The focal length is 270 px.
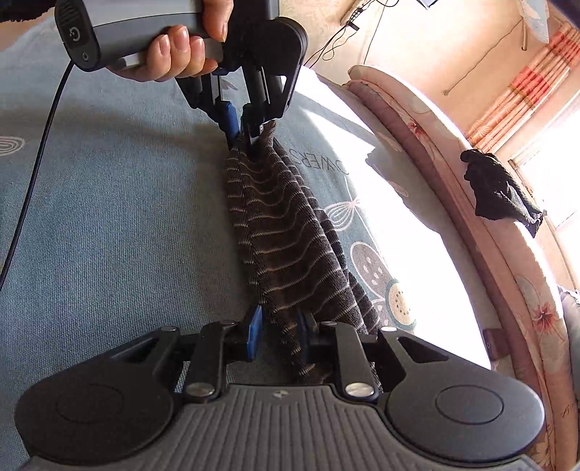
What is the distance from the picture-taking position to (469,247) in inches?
23.73

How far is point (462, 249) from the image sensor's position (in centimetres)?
57.5

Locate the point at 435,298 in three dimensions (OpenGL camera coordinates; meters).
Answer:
(0.231, -0.074, -0.354)

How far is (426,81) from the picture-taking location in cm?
144.9

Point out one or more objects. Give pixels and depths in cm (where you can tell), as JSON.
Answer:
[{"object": "black garment", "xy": [500, 184], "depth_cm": 47.3}, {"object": "teal bed sheet", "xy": [108, 217], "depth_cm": 16.3}, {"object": "rolled pink floral quilt", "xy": [514, 282]}, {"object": "dark phone", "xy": [492, 342], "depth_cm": 42.9}, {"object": "black cable", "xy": [36, 165]}]

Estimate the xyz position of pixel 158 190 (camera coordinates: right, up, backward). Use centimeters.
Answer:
(-9.9, 4.8, -19.9)

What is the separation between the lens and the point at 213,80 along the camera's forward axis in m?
0.20

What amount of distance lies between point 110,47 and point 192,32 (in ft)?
0.19

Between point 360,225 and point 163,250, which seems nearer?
point 163,250

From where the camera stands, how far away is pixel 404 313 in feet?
0.96

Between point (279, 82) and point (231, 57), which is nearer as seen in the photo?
point (231, 57)

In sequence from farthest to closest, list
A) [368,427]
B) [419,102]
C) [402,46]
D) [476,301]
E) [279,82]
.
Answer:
[402,46]
[419,102]
[476,301]
[279,82]
[368,427]

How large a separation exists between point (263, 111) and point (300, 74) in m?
0.54

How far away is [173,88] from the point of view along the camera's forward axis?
0.29 m

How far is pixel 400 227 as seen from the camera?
39.7 cm

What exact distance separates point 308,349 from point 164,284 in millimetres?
111

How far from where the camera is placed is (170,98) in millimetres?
275

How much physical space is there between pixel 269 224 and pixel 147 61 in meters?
0.14
